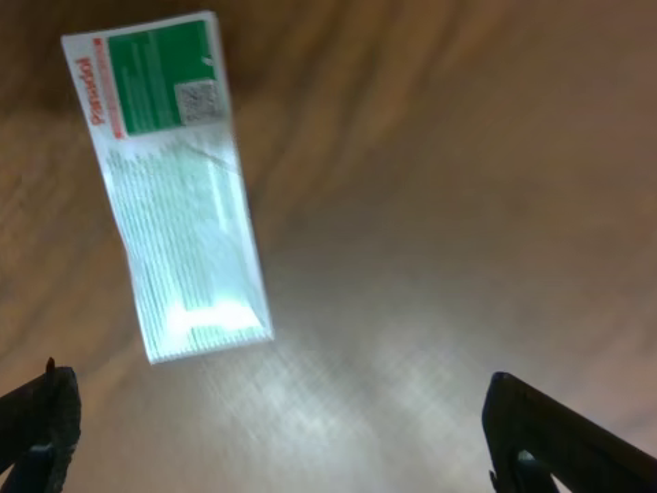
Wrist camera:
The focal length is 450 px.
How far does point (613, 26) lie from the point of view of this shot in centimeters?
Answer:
approximately 20.0 cm
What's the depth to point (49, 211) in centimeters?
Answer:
approximately 17.1 cm
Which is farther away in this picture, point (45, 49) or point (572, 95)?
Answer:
point (572, 95)
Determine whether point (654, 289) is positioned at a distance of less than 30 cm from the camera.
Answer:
yes
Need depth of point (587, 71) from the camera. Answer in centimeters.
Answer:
approximately 20.3 cm
